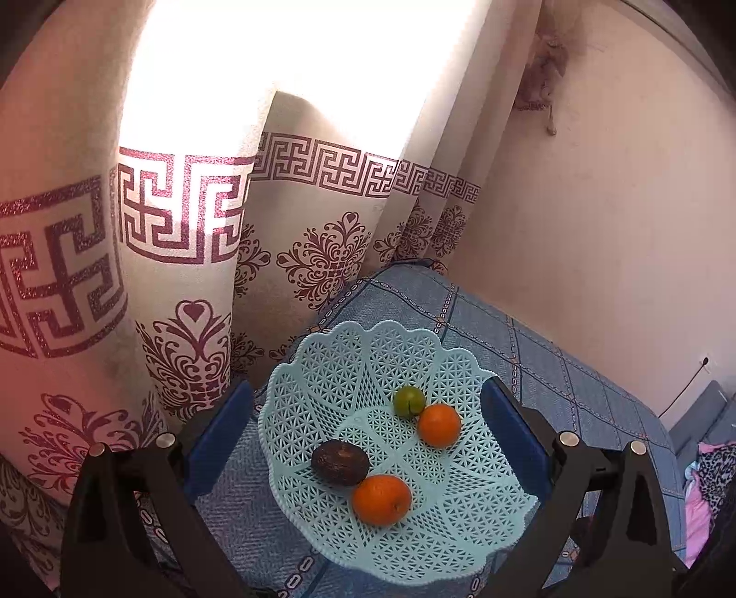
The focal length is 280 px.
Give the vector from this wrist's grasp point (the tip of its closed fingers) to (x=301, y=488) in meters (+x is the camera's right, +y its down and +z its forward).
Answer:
(-0.039, 0.081, 0.015)

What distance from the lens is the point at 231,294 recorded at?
144 millimetres

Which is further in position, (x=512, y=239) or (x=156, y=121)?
(x=512, y=239)

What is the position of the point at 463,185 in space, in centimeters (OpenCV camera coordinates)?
(24.6, -29.0, 63.8)

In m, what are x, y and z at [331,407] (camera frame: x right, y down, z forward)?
(-0.027, 0.086, 0.219)

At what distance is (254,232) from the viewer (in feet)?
0.915

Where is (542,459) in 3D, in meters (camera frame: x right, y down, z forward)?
(0.051, 0.046, 0.061)

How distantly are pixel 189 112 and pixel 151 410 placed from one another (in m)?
0.132

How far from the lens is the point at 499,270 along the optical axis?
1037mm

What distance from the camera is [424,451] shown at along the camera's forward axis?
216 millimetres

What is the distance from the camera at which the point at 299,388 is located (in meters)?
0.197

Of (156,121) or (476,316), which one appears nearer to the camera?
(156,121)

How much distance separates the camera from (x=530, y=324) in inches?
40.97

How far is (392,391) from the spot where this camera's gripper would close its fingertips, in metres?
0.136

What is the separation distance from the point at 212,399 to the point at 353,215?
0.767 ft

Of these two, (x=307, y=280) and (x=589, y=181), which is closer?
(x=307, y=280)

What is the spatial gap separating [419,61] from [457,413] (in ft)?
1.303

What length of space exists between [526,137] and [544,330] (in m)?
0.780

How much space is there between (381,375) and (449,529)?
0.495ft

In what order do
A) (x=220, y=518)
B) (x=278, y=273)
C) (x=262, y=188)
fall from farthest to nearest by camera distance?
(x=278, y=273), (x=262, y=188), (x=220, y=518)

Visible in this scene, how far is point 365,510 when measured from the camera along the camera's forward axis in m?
0.141

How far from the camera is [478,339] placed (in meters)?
0.378

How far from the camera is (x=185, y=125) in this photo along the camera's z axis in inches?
3.00

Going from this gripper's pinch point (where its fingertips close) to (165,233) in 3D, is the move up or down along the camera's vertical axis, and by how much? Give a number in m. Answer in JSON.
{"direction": "up", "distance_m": 0.064}

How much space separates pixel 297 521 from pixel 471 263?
3.655 ft

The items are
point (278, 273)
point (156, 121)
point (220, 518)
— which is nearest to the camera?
point (156, 121)

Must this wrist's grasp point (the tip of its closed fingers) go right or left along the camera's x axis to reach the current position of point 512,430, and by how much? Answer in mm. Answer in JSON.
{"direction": "right", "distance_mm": 51}
